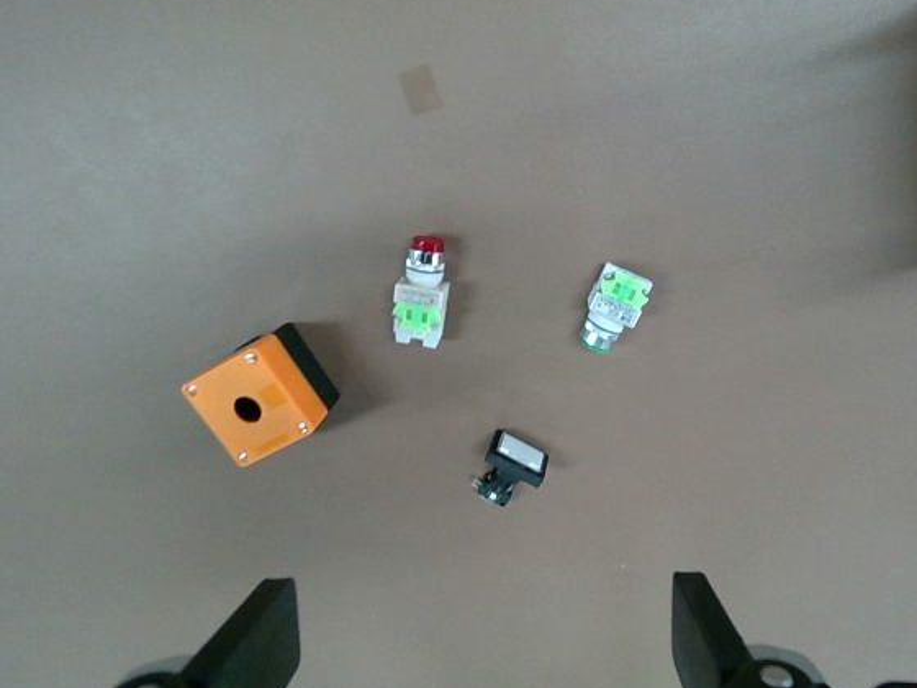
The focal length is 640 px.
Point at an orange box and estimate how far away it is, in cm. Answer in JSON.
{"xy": [257, 395], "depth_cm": 46.7}
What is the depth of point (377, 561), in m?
0.589
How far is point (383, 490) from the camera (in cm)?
56.3
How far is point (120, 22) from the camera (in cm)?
44.0
